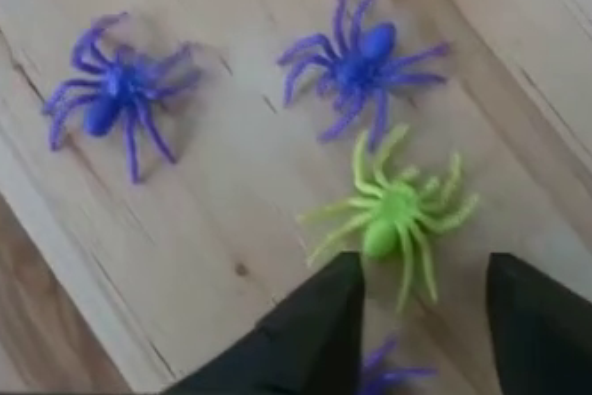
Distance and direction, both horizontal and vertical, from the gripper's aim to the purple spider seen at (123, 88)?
left 0.062 metres, then up 0.034 metres
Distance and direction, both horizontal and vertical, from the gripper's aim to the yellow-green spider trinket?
left 0.004 metres, then up 0.011 metres
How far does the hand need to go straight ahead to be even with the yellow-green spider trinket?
around 0.008 metres
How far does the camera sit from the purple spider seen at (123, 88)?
around 0.117 metres
